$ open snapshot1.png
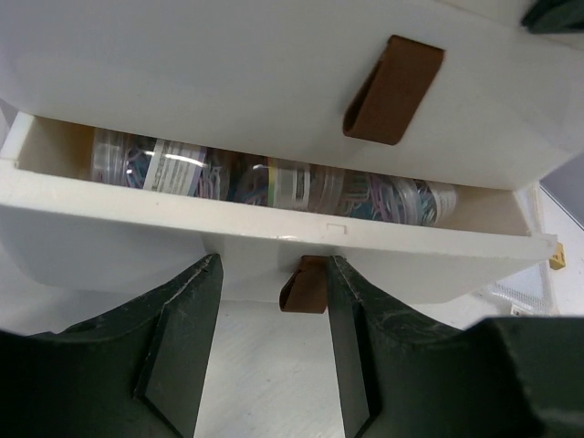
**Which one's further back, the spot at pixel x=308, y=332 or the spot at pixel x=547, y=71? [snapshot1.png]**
spot at pixel x=308, y=332

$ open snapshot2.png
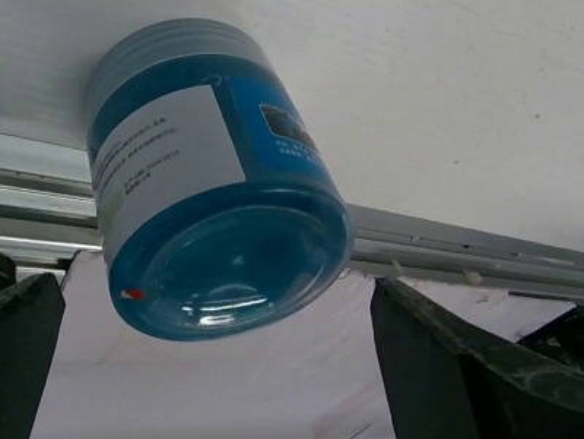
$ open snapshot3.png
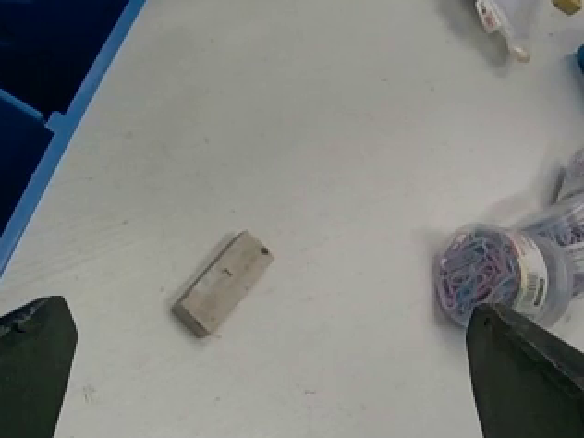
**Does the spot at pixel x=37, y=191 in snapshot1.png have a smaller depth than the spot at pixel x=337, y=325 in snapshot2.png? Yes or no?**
yes

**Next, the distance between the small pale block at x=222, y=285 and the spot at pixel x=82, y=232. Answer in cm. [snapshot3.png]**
6.8

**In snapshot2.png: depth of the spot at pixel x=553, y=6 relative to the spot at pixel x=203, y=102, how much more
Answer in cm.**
7.4

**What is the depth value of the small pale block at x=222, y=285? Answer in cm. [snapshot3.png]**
33.7

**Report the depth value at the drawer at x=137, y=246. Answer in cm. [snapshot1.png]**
13.8

